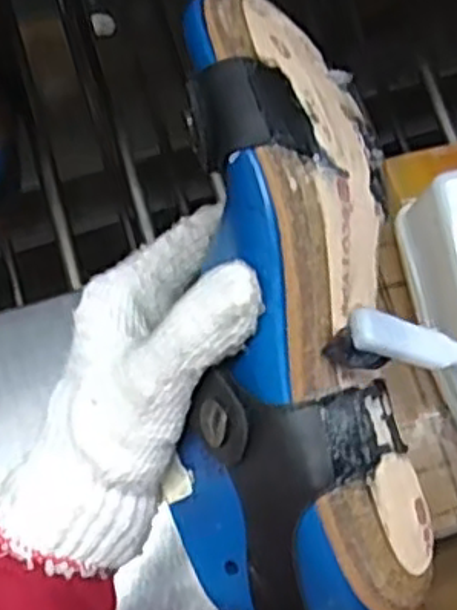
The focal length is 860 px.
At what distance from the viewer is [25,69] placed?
2.262ft

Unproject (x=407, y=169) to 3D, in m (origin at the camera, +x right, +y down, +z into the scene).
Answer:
(0.122, -0.092, 0.577)

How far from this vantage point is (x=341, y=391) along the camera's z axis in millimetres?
279

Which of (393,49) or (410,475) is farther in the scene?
(393,49)

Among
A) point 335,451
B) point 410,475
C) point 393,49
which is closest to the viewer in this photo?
point 335,451

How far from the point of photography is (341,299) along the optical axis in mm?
284

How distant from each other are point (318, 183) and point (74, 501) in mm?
144

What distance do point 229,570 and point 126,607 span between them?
9.89 inches

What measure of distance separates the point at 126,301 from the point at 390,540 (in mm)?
133

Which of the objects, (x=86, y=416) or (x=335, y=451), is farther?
(x=86, y=416)

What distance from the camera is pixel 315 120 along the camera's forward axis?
29.3 cm

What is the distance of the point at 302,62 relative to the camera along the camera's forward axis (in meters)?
0.324

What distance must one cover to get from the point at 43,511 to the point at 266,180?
0.476 ft

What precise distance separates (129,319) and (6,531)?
88mm

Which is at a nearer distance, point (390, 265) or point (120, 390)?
point (120, 390)

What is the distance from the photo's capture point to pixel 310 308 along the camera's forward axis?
0.273m

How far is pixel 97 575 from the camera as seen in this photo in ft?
1.074

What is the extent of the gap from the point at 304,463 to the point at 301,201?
0.084 m

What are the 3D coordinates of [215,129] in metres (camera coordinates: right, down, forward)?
(-0.004, -0.057, 0.281)

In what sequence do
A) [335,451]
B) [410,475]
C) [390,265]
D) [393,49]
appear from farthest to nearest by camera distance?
[393,49] → [390,265] → [410,475] → [335,451]

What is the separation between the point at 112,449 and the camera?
1.009 ft

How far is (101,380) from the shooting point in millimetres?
309

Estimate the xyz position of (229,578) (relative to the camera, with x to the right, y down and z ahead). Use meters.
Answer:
(0.001, 0.103, 0.321)
